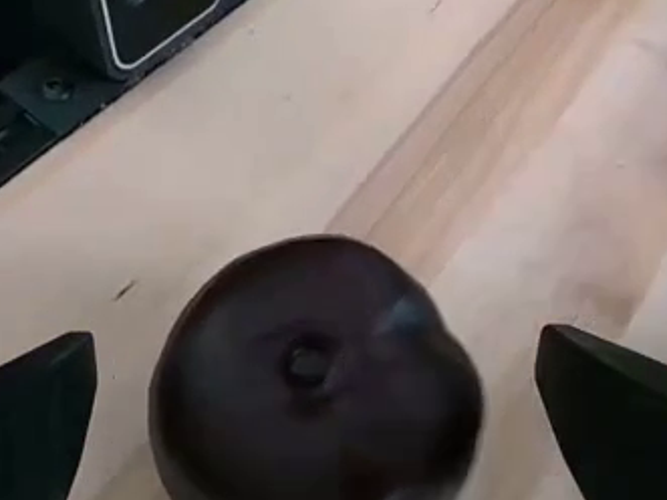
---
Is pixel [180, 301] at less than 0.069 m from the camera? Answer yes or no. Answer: No
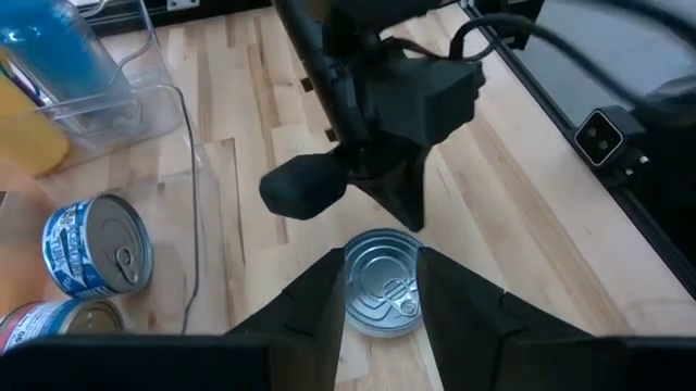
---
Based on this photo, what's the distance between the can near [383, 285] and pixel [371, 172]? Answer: 0.097 m
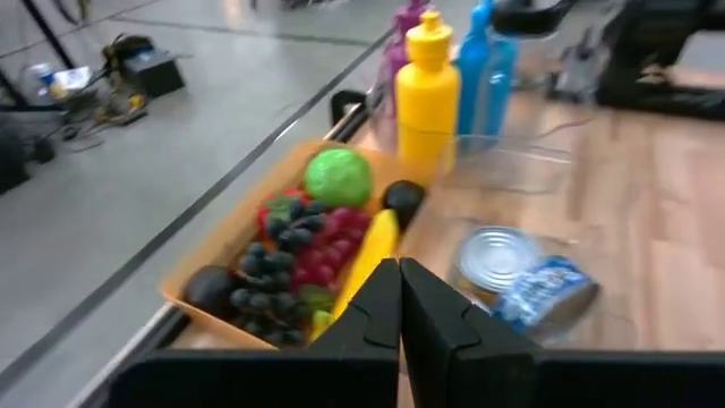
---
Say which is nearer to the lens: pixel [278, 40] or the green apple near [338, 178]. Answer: The green apple near [338, 178] sits closer.
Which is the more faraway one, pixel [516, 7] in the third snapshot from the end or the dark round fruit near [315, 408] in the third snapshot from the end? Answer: Pixel [516, 7] in the third snapshot from the end sits farther back.
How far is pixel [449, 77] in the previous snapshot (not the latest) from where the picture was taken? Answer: I'd estimate 0.191 m.
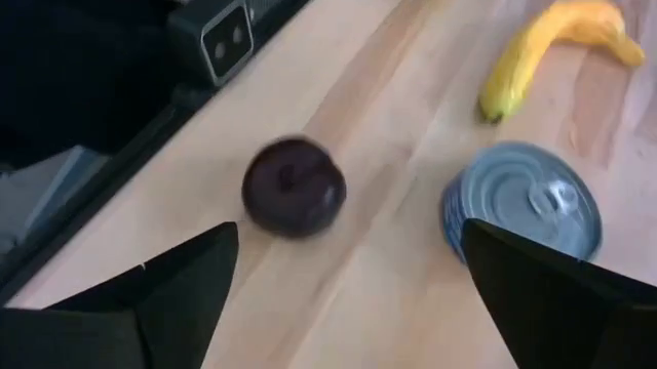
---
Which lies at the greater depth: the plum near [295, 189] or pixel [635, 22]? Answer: I'd go with pixel [635, 22].
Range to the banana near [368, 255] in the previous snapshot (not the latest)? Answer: Around 0.364 m.
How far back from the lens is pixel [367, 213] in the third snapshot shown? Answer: Its depth is about 0.402 m.
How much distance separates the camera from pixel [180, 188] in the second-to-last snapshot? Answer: I'd estimate 1.961 m.
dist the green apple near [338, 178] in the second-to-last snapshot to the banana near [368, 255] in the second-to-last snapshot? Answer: Roughly 0.096 m.
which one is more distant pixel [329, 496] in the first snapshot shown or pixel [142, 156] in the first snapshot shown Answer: The farther one is pixel [142, 156] in the first snapshot shown.
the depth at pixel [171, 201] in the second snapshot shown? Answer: Pixel [171, 201] in the second snapshot shown sits about 0.372 m away.
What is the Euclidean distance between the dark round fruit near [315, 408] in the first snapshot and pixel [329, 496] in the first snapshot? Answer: My estimate is 0.012 m.
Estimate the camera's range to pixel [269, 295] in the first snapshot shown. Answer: 0.102 m or so.
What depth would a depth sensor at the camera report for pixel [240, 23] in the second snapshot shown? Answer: Somewhere near 0.552 m.
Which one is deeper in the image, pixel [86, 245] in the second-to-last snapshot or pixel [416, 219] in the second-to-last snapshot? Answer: Pixel [86, 245] in the second-to-last snapshot is farther.
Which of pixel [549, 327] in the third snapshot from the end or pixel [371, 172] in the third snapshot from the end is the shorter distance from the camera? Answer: Pretty sure it's pixel [549, 327] in the third snapshot from the end.
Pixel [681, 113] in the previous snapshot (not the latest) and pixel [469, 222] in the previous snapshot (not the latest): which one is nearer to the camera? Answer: The nearer one is pixel [469, 222] in the previous snapshot (not the latest).
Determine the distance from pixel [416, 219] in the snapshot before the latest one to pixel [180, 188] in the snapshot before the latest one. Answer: The distance is about 1.916 m.
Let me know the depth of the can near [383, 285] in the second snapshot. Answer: 0.281 m from the camera.
